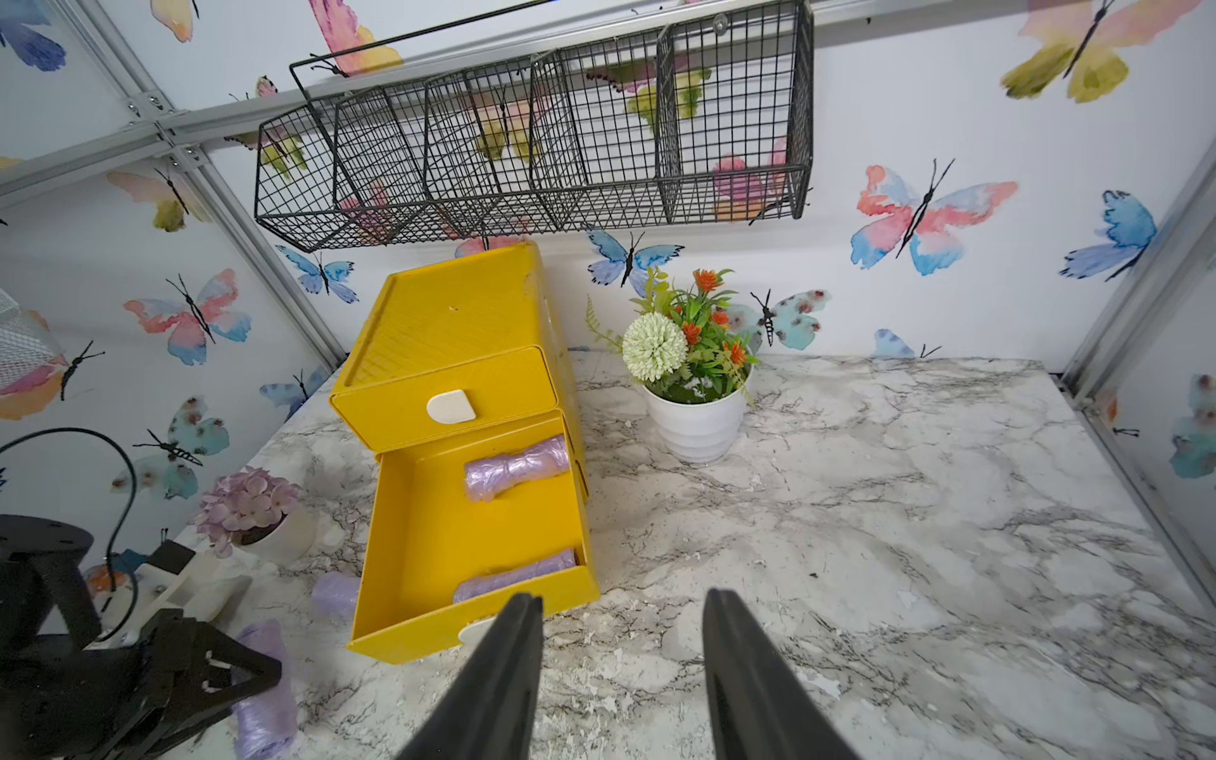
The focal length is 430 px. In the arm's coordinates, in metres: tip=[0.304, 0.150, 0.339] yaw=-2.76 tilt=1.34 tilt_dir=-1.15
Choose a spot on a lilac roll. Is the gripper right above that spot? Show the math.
Lilac roll: pixel (542, 460)
Where the gripper would land: below the image
Error right in the image ≈ -0.106 m
Error up in the image ≈ 0.233 m
Image right, in the arm's axes = (cos(yaw), sin(yaw)) = (cos(-2.76), sin(-2.76)) = (-0.928, -0.372)
Image up, in the arm's axes = (-sin(yaw), cos(yaw)) = (0.372, -0.928)
Move = error right × image right + error up × image up = -0.106 × (-0.928, -0.372) + 0.233 × (0.372, -0.928) = (0.185, -0.177) m
Target = tip + move = (0.304, 0.150) + (0.185, -0.177) = (0.489, -0.027) m
Length of the move = √(0.185² + (-0.177)²) = 0.256 m
Lined up (within 0.02 m)? 0.256 ≥ 0.02, so no
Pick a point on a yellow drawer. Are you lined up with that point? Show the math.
Yellow drawer: pixel (441, 539)
Where the gripper would land: below the image
Error right in the image ≈ -0.210 m
Error up in the image ≈ 0.182 m
Image right, in the arm's axes = (cos(yaw), sin(yaw)) = (cos(-2.76), sin(-2.76)) = (-0.928, -0.372)
Image up, in the arm's axes = (-sin(yaw), cos(yaw)) = (0.372, -0.928)
Move = error right × image right + error up × image up = -0.210 × (-0.928, -0.372) + 0.182 × (0.372, -0.928) = (0.263, -0.091) m
Target = tip + move = (0.304, 0.150) + (0.263, -0.091) = (0.567, 0.059) m
Length of the move = √(0.263² + (-0.091)²) = 0.278 m
Lined up (within 0.02 m)? 0.278 ≥ 0.02, so no
